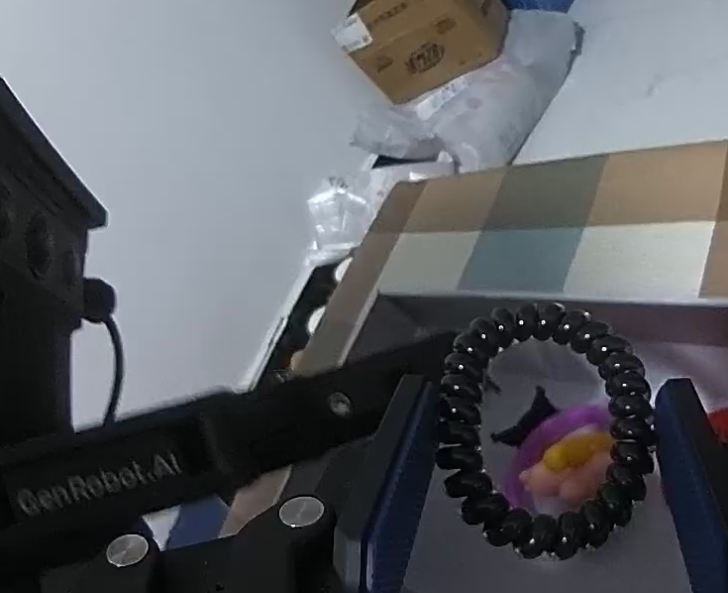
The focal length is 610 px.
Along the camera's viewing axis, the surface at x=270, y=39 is 1.090 metres out.
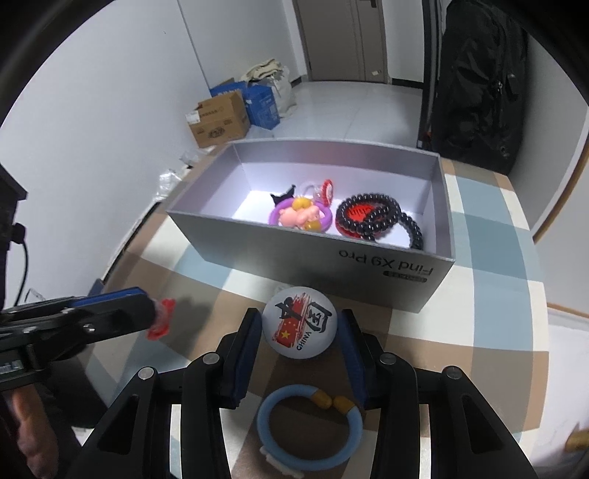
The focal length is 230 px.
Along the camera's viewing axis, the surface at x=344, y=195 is 0.195 metres out.
